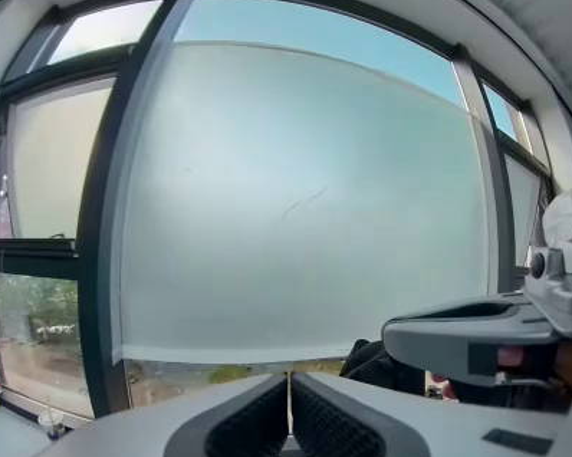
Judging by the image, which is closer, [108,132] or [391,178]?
[108,132]

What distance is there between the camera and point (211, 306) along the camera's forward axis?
617mm

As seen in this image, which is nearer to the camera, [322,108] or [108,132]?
[108,132]

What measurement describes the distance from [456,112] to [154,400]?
6.210ft

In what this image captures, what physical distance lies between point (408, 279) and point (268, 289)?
0.536 m

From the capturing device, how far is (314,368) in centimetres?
65.5

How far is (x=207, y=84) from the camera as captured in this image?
0.745 m

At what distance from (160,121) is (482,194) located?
57.71 inches

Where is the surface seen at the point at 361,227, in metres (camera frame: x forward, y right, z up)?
(0.744, 0.264, 0.007)

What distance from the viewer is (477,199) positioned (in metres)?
0.894

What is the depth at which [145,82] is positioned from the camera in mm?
662

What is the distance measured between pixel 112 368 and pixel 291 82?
1.180 m

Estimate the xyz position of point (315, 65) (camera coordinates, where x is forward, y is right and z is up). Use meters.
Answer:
(0.836, 0.122, 0.696)

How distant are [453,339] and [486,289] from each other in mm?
1195

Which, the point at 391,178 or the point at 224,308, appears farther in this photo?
the point at 391,178

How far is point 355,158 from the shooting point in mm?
786

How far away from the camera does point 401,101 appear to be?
885 mm

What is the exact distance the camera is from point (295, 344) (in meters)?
0.637

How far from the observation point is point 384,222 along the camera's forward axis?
0.765 meters

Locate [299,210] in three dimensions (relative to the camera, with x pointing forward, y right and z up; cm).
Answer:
(71.5, 4.5, 6.0)

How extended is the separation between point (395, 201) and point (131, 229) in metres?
0.935
